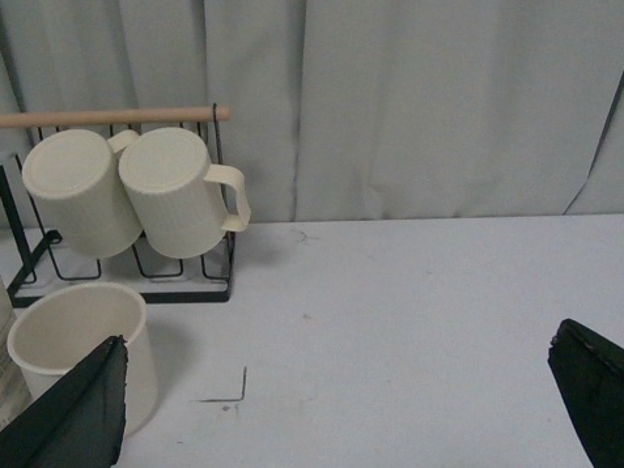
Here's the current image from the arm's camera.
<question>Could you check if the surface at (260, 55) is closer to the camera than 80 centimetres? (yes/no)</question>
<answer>yes</answer>
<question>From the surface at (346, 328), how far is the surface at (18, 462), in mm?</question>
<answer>approximately 434 millimetres</answer>
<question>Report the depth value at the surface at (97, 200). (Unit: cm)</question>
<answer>approximately 41.8 centimetres</answer>
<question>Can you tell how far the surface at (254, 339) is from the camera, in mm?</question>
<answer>approximately 474 millimetres</answer>
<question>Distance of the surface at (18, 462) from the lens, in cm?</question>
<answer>approximately 6.6 centimetres</answer>
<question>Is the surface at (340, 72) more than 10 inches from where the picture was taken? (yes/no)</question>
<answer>yes</answer>
